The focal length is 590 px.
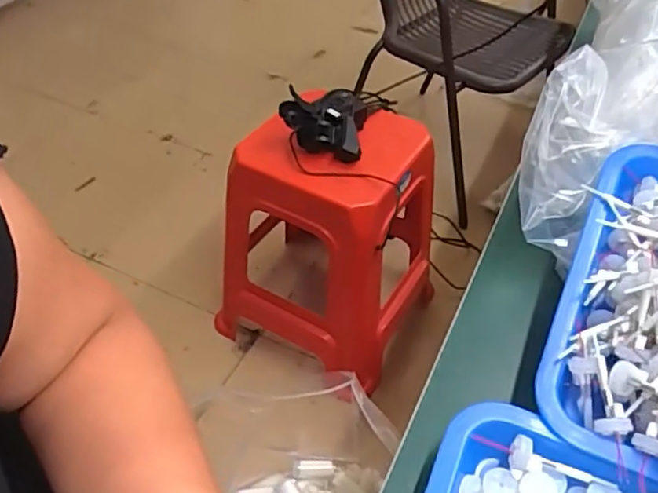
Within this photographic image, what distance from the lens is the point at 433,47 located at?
145.3cm

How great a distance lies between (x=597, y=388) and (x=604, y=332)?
3.8 cm

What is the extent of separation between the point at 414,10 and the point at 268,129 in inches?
29.95

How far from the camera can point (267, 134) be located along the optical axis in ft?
3.364

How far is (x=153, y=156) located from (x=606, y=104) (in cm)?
159.6

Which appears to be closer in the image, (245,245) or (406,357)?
(245,245)

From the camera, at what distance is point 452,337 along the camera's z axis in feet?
1.513

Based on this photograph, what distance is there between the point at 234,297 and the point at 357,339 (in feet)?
0.918

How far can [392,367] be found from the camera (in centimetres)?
138.7

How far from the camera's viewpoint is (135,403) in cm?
30.7

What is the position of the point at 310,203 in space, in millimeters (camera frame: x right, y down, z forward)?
(-31, -72, 988)

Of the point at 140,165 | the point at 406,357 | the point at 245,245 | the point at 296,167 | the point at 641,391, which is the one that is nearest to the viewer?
the point at 641,391

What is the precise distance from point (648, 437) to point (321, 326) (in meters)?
0.822

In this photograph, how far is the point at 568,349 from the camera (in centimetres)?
38.3

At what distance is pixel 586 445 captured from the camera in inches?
13.85

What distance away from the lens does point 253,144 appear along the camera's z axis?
1.027 metres

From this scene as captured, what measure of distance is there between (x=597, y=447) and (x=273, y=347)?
0.986 metres

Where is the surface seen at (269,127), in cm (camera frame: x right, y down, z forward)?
(-10.3, -20.8, 102.8)

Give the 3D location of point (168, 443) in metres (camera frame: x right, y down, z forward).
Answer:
(-0.080, 0.099, 0.294)

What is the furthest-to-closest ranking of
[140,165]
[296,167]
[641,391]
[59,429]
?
1. [140,165]
2. [296,167]
3. [641,391]
4. [59,429]

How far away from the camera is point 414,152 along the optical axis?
3.807ft

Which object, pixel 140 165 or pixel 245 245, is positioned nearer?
pixel 245 245

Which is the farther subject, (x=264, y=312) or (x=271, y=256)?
(x=271, y=256)
